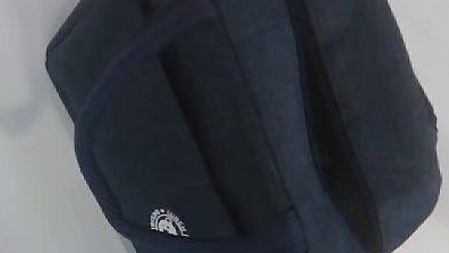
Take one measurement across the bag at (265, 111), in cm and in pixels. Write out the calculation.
Physical size: about 19.4 cm
Edge pixels: (89, 186), (405, 52)
Size in pixels = sqrt((405 - 89)^2 + (186 - 52)^2) = 343 px
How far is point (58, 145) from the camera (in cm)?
41.6
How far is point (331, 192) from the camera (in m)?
0.309
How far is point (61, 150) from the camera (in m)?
0.417
